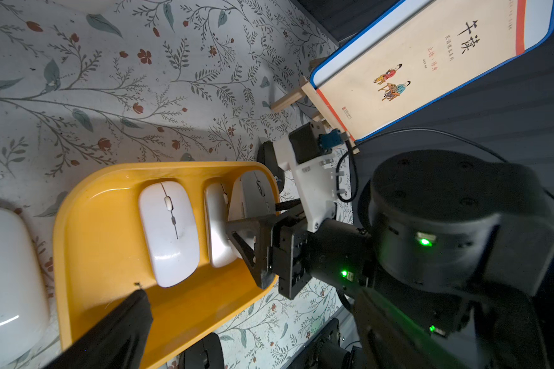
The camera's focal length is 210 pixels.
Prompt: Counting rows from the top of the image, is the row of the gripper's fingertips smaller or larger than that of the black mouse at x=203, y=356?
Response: The row number is smaller for the gripper's fingertips.

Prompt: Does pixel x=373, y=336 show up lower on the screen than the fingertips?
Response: Yes.

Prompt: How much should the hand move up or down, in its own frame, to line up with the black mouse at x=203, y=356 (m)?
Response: Move the gripper 0.210 meters down.

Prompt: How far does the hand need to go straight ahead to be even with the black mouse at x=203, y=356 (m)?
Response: Around 0.077 meters forward.

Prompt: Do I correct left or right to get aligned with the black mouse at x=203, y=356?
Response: The black mouse at x=203, y=356? left.

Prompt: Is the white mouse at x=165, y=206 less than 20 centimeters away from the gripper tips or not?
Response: Yes.

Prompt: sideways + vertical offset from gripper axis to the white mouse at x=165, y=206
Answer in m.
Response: It's 0.091 meters left and 0.040 meters down.

